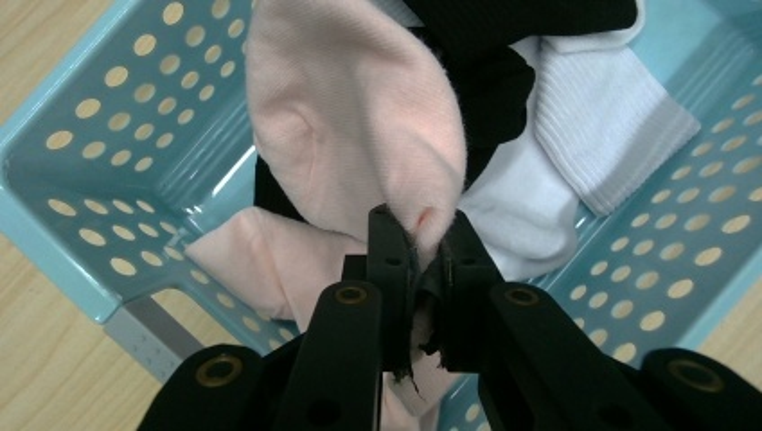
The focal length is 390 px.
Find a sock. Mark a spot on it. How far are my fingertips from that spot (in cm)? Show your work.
Where the fingertips would meet: pixel (414, 241), depth ≈ 11.4 cm
Sock: pixel (611, 124), depth ≈ 19.7 cm
Forward = object depth − fingertip depth = 19.7 − 11.4 = 8.3 cm
Right of the fingertips ≈ 10.8 cm
Down from the fingertips ≈ -5.4 cm
Distance = √(forward² + right² + down²) = √(8.3² + 10.8² + (-5.4)²) = 14.7 cm
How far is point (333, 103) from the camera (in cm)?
11.5
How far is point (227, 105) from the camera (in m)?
0.199
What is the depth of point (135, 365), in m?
0.205
